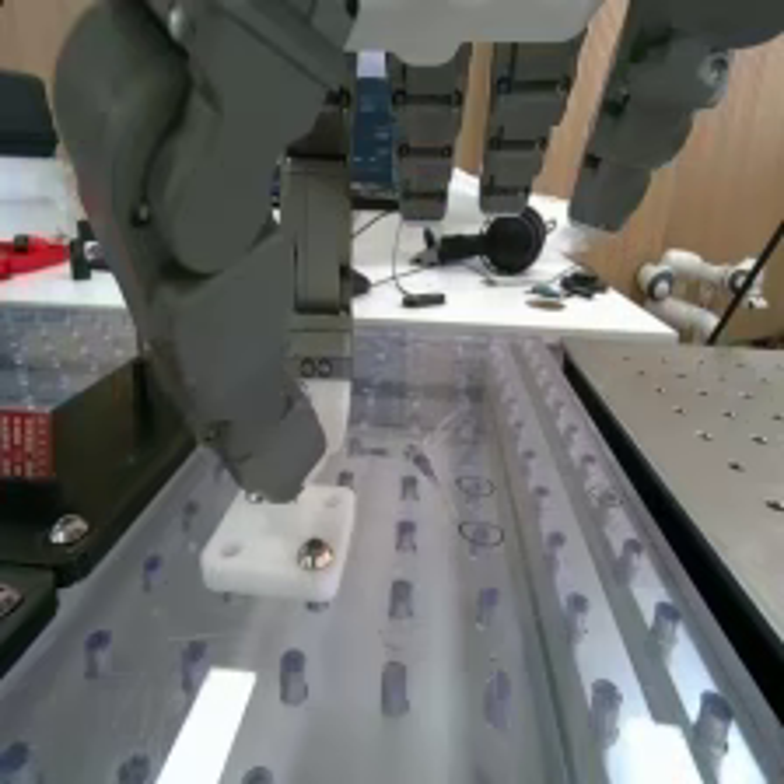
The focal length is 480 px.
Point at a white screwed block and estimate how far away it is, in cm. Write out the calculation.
Pixel: (271, 558)
Edge pixels: (214, 531), (346, 546)
Size in the image = √((346 − 214)² + (546 − 531)²) = 133 px
True size ≈ 4.0 cm
Distance from the camera = focal length × true size / size in the image = 480 × 4.0 / 133 = 14.4 cm
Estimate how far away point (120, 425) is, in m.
0.198
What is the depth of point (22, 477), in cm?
15.3
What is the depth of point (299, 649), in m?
0.119
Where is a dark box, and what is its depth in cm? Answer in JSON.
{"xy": [110, 439], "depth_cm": 18.7}
